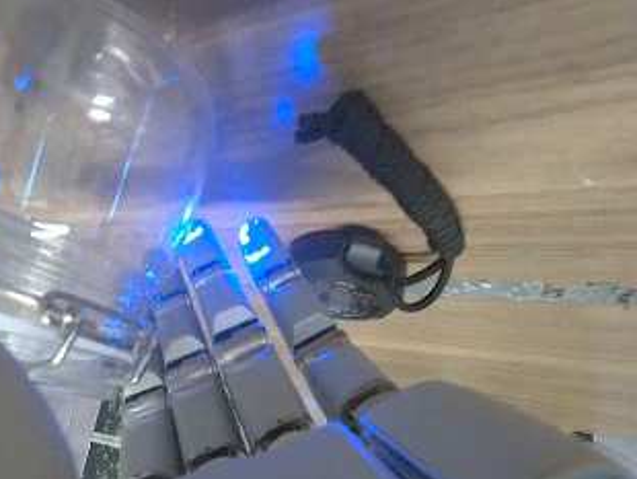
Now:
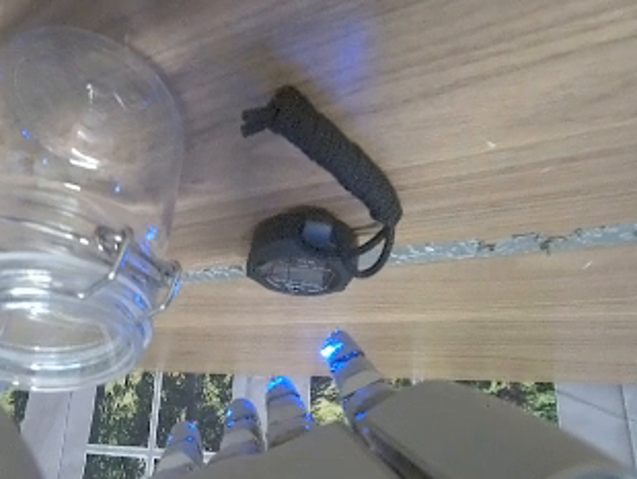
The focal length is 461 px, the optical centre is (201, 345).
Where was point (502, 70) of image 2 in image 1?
[623, 97]
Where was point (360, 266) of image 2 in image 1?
[407, 296]
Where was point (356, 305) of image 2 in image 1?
[392, 332]
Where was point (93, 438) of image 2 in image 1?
[99, 427]
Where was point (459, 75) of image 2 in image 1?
[567, 97]
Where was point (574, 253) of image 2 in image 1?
out of view
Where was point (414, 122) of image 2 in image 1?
[498, 146]
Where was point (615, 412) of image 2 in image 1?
out of view
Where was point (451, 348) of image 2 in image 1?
[487, 386]
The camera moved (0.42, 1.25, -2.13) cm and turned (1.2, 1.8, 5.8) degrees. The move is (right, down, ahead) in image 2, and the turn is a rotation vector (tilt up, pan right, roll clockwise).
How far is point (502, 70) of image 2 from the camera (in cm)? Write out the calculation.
Match in image 1: (623, 97)
Lens distortion: small, but non-square pixels can throw off triangulation
Depth by eye ~ 14.5 cm
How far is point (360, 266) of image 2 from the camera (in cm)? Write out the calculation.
Match in image 1: (407, 296)
Lens distortion: small
Without the rotation = (407, 296) rotated by (-1.2, -1.8, -5.8) degrees = (384, 287)
Parallax in x = 384 - 360 = 24 px
Pixels from centre = 384 - 201 = 183 px
Depth = (focal length * move right - pixels from centre * move ahead) / parallax = (461 * 0.42 - 183 * (-2.13)) / 24 = (193.62 - (-389.79)) / 24 = 583.41 / 24 = 24.3 cm
